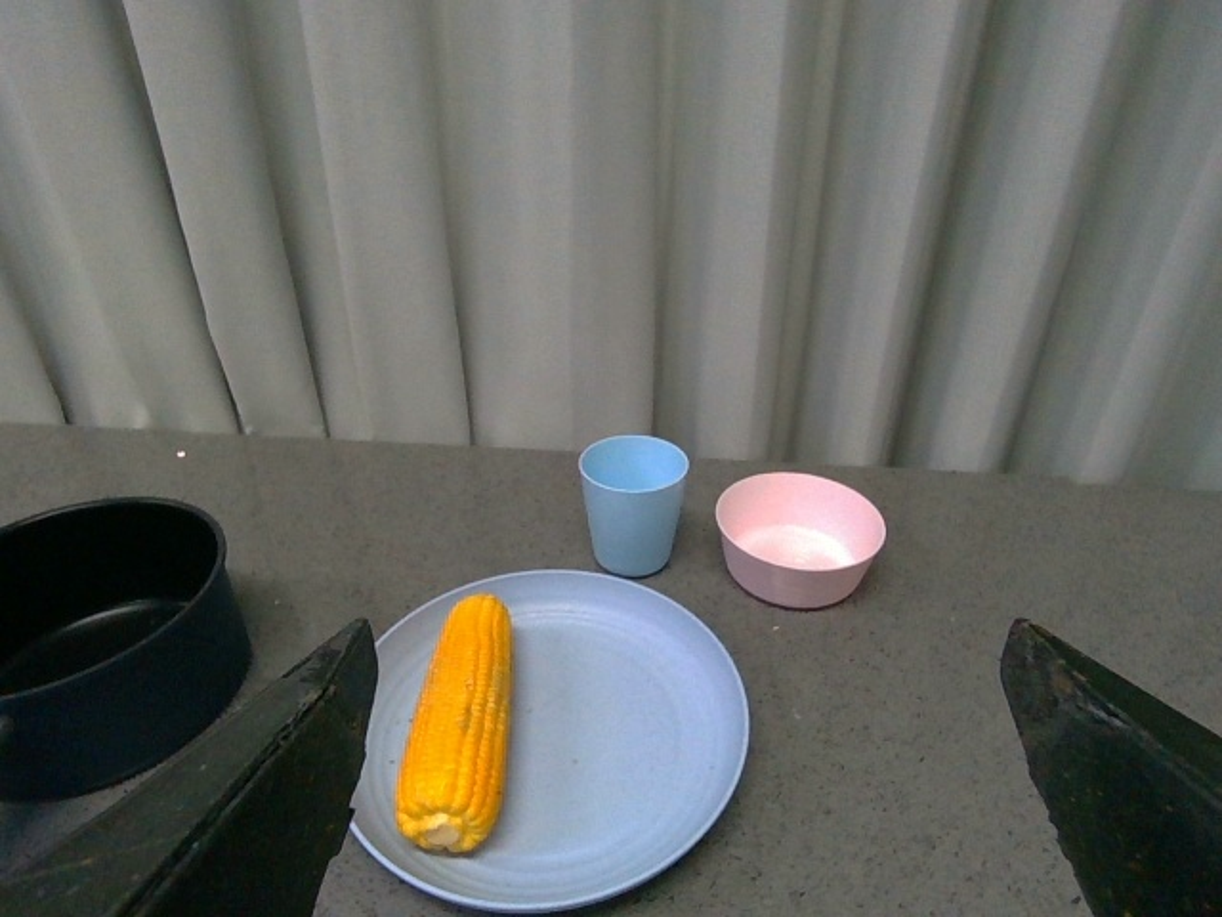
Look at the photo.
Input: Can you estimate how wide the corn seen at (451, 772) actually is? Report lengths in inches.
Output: 2 inches
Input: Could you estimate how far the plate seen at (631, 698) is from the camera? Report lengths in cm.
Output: 45 centimeters
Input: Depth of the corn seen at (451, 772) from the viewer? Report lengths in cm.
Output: 36 centimeters
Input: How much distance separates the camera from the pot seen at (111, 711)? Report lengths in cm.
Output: 38 centimeters
